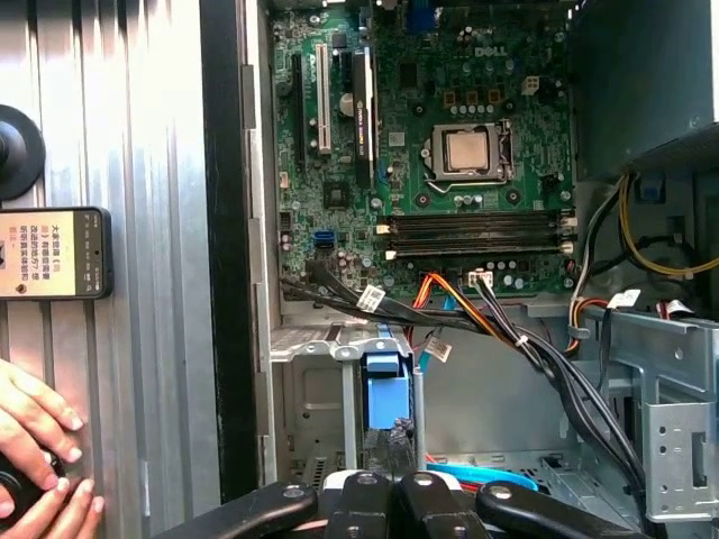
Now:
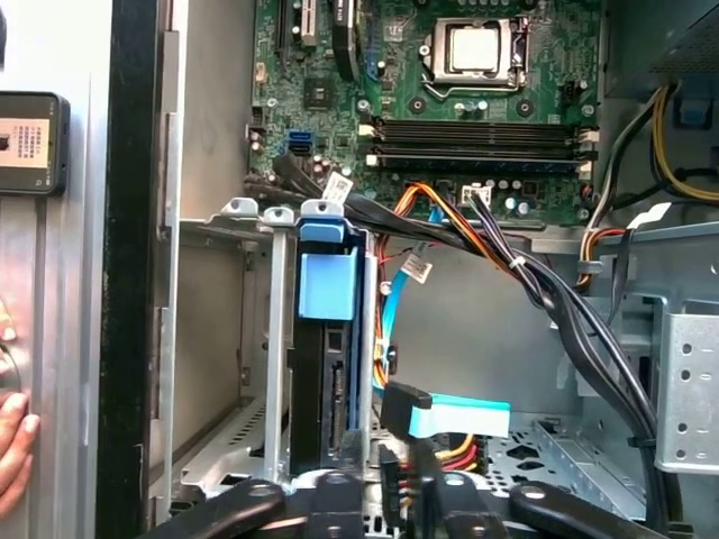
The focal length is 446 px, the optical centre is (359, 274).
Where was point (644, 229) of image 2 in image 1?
[621, 311]
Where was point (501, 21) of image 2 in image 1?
[488, 126]
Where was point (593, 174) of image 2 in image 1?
[574, 250]
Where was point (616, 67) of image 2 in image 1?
[586, 160]
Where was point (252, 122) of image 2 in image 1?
[281, 225]
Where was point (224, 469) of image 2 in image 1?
out of view
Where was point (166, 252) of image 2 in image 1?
[264, 391]
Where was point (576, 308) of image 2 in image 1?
[572, 377]
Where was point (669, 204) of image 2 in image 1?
[639, 291]
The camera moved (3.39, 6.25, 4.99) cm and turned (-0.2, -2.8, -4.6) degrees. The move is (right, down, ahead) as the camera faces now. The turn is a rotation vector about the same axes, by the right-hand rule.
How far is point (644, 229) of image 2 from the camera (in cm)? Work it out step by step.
Match in image 1: (621, 311)
Lens distortion: small
With the camera's turn undone = (621, 311) rotated by (0.2, 2.8, 4.6) degrees = (647, 333)
Disparity in y = 333 - 229 = 104 px
Pixels from centre = 333 - 274 = 59 px
Depth = (focal length × move down - pixels from centre × move ahead) / disparity = (446 × 6.25 - 59 × 4.99) / 104 = (2787.5 - 294.41) / 104 = 2493.09 / 104 = 24.0 cm
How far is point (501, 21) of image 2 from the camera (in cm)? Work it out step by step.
Match in image 1: (488, 126)
Lens distortion: small
With the camera's turn undone = (488, 126) rotated by (0.2, 2.8, 4.6) degrees = (524, 134)
Disparity in y = 134 - 21 = 113 px
Pixels from centre = 134 - 274 = -140 px
Depth = (focal length × move down - pixels from centre × move ahead) / disparity = (446 × 6.25 - (-140) × 4.99) / 113 = (2787.5 - (-698.6)) / 113 = 3486.1 / 113 = 30.9 cm
